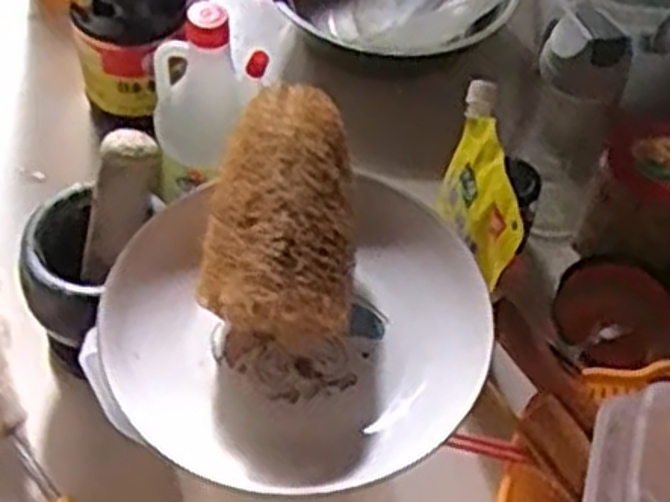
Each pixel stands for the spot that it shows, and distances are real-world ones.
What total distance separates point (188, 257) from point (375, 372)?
0.393 ft

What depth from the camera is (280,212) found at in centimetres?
49.7

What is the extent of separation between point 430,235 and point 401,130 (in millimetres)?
431

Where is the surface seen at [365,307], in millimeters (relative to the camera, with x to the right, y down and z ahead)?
(16, 31, 553)

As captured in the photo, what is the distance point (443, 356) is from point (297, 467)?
3.73 inches

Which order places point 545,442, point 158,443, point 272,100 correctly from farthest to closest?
point 545,442, point 272,100, point 158,443

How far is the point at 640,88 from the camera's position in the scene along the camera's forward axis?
814mm

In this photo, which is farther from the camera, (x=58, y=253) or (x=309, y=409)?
(x=58, y=253)

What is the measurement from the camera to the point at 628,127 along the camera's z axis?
0.825m

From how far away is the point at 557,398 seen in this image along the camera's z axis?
689 mm

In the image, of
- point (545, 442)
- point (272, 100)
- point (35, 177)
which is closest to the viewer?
point (272, 100)

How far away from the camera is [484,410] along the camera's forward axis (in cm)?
69.7

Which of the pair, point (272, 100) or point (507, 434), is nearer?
point (272, 100)

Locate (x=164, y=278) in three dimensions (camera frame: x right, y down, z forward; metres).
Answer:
(-0.092, 0.015, 0.555)

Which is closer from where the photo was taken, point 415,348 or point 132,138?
point 415,348

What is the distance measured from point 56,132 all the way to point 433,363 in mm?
540

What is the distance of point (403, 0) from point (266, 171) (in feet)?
1.846

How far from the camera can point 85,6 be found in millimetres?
858

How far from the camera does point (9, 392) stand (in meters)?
0.730

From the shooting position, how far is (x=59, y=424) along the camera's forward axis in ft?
2.478

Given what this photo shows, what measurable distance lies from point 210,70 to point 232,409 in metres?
0.316

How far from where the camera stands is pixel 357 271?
559mm

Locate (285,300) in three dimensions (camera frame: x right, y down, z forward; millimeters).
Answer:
(-24, 23, 486)
